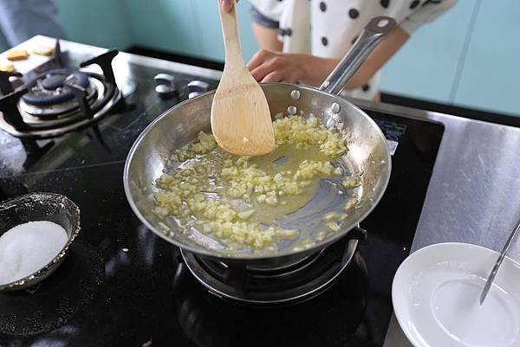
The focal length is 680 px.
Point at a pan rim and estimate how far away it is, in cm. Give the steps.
Position in the image: (253, 257)
Endpoints: (126, 195), (388, 179)
Span in pixels = sqrt((388 - 126)**2 + (195 - 179)**2) = 262 px
Actual span ~ 25.2 cm
Depth = focal length * actual span / span in pixels = 680 * 25.2 / 262 = 65.4 cm
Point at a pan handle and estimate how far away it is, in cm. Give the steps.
Position in the image: (358, 54)
Endpoints: (326, 92), (388, 16)
Span in pixels = sqrt((388 - 326)**2 + (92 - 16)**2) = 98 px
Actual span ~ 12.1 cm
Depth = focal length * actual span / span in pixels = 680 * 12.1 / 98 = 84.0 cm
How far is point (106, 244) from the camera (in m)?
0.791
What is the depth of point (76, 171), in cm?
89.6
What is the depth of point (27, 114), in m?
0.985
